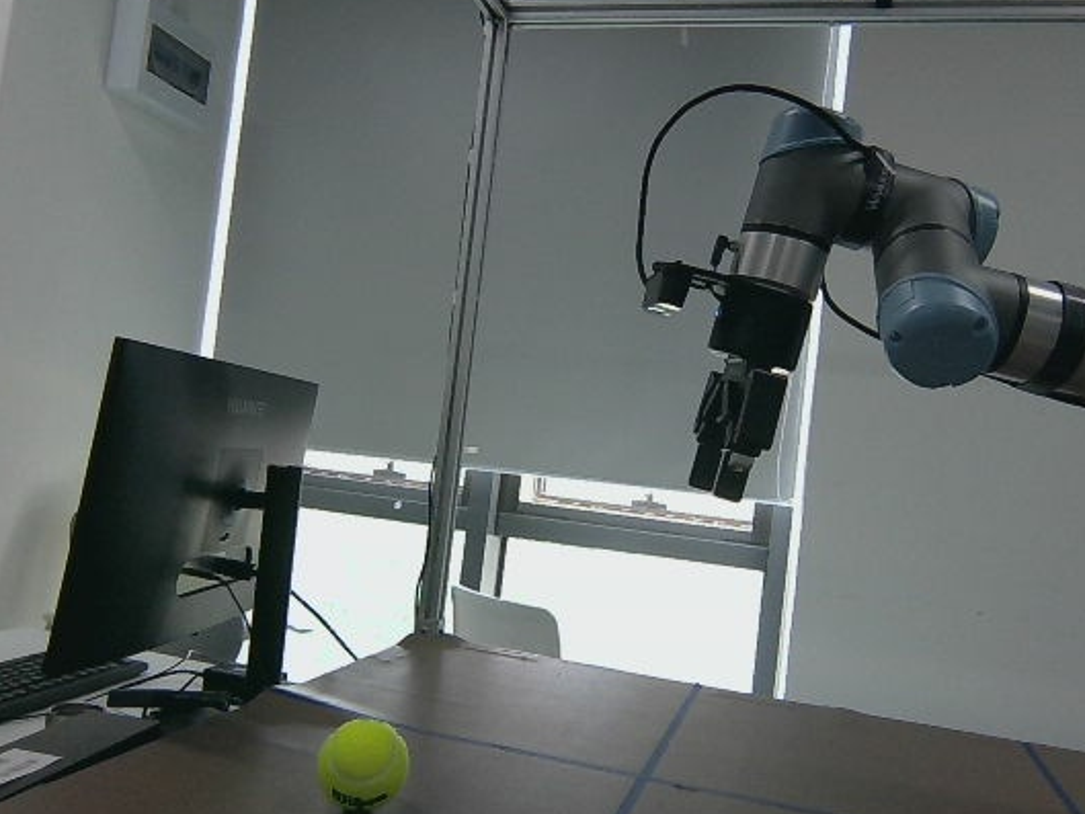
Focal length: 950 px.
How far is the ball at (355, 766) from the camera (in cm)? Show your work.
Actual span ≈ 6.7 cm
Opposite edges: (321, 784), (405, 742)
Apparent span = √((405 − 321)² + (784 − 742)²) = 94 px
Distance = focal length × actual span ÷ apparent span = 950 × 6.7 ÷ 94 = 67.7 cm
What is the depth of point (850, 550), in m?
2.32
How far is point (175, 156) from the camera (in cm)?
260.4
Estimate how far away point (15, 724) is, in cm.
109.6
